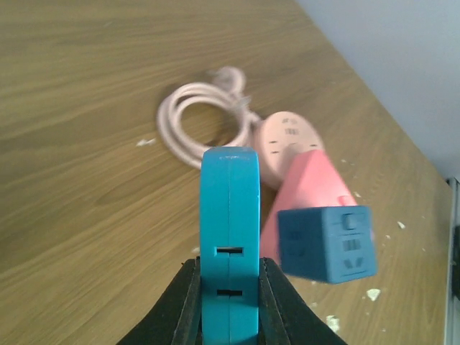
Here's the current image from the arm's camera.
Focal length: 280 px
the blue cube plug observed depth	21.3 cm
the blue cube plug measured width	7.9 cm
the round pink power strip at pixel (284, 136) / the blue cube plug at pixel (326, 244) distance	16.3 cm
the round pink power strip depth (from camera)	34.1 cm
